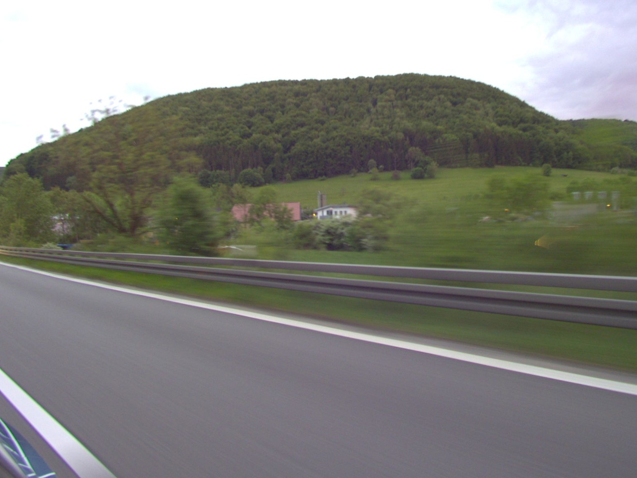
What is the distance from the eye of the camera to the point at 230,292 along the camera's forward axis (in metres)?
10.0

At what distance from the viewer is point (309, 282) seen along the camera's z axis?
800cm

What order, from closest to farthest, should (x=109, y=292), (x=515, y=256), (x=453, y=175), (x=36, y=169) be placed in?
(x=515, y=256) < (x=453, y=175) < (x=109, y=292) < (x=36, y=169)

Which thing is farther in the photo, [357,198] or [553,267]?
[357,198]

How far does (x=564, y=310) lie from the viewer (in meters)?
4.92

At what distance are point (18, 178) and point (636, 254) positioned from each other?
8420cm

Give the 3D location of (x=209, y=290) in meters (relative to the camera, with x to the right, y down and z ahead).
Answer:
(-2.72, 1.27, 10.53)

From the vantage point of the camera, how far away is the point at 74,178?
107 ft

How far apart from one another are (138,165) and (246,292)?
31.0 meters

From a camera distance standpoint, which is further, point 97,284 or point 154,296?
point 97,284

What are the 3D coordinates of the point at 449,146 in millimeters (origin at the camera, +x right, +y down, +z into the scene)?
(3478, -2382, 10750)

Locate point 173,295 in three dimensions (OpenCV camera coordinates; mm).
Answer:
(-3881, 1475, 11284)

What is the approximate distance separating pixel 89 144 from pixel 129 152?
602 centimetres

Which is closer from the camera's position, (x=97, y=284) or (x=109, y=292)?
(x=109, y=292)

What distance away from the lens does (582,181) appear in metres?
14.3

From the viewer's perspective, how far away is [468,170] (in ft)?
36.8

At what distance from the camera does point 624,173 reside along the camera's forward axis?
41.7ft

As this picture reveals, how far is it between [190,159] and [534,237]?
35.7m

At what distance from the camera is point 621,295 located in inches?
203

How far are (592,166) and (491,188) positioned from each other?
5000 cm

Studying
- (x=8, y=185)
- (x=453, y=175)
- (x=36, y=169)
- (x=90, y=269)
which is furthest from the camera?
(x=8, y=185)

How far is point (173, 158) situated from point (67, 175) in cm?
806

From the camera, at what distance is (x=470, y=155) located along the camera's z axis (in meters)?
11.4
